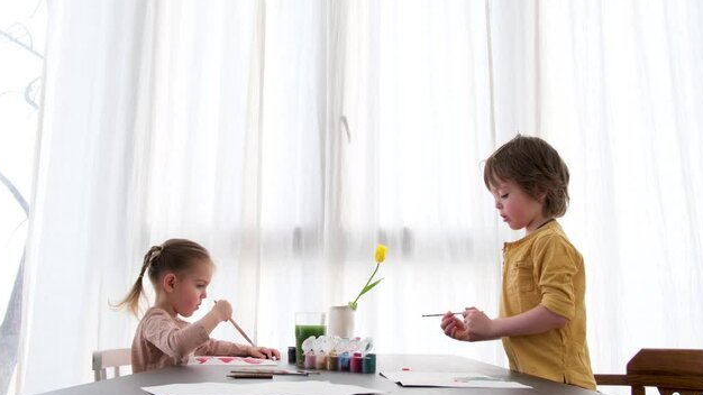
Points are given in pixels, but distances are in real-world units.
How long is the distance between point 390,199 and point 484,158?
15.1 inches

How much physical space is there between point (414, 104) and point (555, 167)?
1080 mm

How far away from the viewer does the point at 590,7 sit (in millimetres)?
2776

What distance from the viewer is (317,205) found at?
2.62 meters

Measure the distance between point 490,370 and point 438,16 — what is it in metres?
1.77

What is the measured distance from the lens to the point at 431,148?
267 cm

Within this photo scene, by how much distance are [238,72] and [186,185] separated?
47 cm

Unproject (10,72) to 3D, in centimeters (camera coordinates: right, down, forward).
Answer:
(-138, -51, 285)

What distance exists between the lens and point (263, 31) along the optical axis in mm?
2740

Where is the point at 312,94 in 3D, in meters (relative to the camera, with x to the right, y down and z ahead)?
(-0.15, -0.39, 2.69)

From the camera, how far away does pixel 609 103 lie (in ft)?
8.98

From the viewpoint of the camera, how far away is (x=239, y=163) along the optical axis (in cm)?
264

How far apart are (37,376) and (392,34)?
71.4 inches

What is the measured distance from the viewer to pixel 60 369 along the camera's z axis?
2.53 metres

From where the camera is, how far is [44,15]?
9.47 feet

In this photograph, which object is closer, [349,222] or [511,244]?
[511,244]

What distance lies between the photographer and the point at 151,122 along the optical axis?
2687 millimetres

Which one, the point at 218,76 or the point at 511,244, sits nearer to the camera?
the point at 511,244

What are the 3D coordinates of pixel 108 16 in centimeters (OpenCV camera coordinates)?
(-95, -71, 275)

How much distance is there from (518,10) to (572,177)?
0.69m

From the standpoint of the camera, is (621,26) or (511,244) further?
(621,26)
